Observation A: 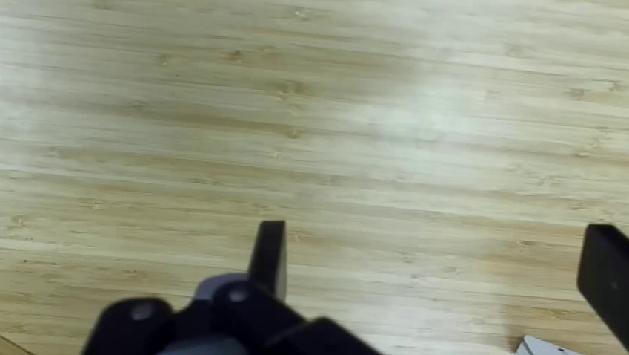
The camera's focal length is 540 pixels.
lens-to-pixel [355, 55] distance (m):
0.312
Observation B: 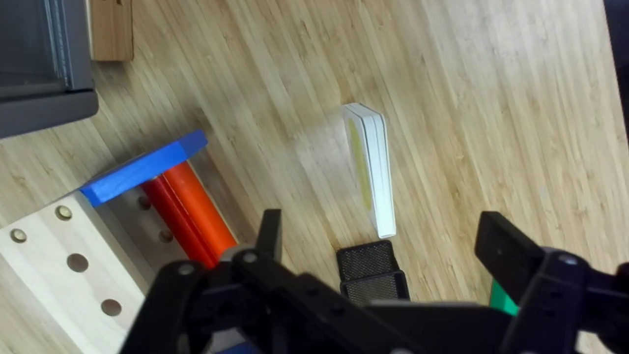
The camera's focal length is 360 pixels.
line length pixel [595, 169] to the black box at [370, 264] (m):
0.244
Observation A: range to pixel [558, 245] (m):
0.348
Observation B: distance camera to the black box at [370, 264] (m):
0.378
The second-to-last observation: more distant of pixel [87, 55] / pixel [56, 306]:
pixel [56, 306]
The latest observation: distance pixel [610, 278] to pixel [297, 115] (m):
0.268
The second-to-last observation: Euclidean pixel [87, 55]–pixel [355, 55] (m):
0.153
